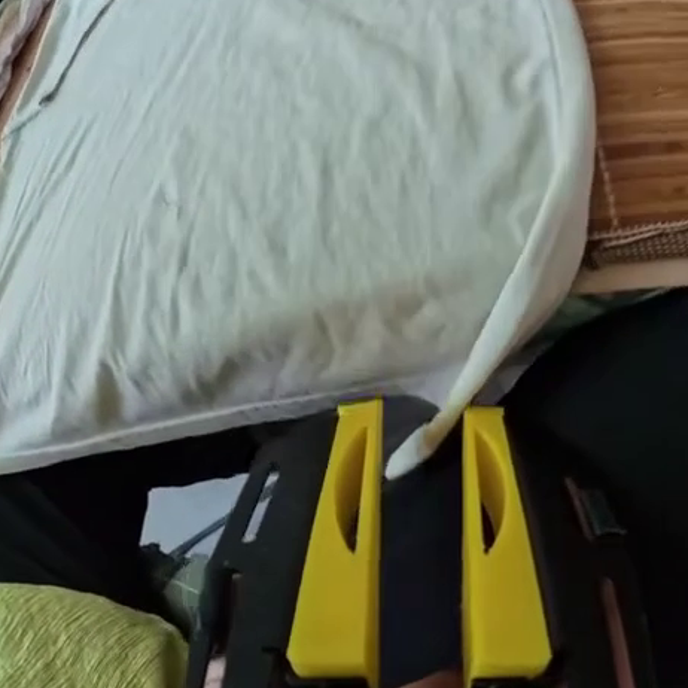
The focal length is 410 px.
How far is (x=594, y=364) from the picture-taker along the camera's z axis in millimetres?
131

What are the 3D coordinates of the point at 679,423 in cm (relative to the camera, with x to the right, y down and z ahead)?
(11.1, 2.2, 10.6)

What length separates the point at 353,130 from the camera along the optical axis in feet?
0.502

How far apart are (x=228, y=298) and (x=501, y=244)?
0.366 feet

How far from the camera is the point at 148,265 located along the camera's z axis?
206 millimetres

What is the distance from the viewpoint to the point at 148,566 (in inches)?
14.38

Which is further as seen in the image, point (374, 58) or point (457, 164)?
point (374, 58)

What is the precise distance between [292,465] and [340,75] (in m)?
0.157

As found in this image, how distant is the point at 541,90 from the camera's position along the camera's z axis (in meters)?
0.118

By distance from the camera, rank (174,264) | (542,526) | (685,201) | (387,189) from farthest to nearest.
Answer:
1. (174,264)
2. (387,189)
3. (685,201)
4. (542,526)

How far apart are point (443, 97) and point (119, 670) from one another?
0.313m

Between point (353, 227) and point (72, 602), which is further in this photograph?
point (72, 602)

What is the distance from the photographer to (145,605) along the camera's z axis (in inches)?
12.77

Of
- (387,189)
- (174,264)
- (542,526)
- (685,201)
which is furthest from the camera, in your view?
(174,264)

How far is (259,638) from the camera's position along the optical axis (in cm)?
5.7

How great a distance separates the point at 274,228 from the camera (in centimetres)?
16.8

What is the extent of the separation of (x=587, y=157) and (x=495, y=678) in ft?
0.443

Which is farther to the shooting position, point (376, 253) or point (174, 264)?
point (174, 264)

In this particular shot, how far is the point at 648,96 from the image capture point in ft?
0.341

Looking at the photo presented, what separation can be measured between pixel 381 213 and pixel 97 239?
18.8 centimetres

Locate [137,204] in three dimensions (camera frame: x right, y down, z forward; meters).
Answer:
(-0.115, -0.079, 0.217)

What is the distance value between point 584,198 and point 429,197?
0.166ft

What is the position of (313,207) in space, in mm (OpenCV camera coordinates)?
(-13, -52, 159)
